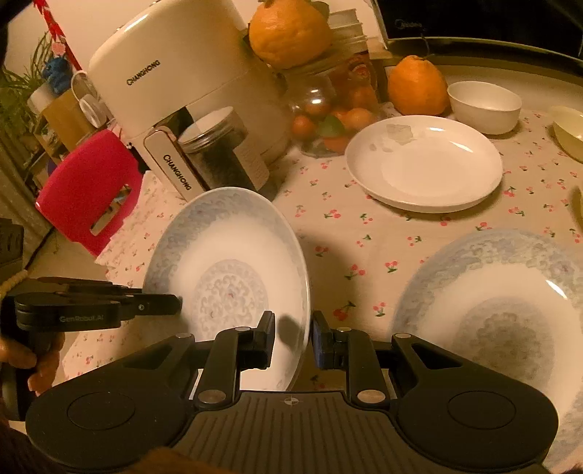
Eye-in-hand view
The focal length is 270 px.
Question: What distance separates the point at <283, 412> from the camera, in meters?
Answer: 0.052 meters

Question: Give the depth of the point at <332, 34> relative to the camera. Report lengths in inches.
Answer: 10.0 inches

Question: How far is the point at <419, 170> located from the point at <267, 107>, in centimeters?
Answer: 22.0 centimeters

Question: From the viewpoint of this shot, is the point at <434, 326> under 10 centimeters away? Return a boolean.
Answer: False

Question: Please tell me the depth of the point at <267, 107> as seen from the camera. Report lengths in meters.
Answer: 0.340 meters

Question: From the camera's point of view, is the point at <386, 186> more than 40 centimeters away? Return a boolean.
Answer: False

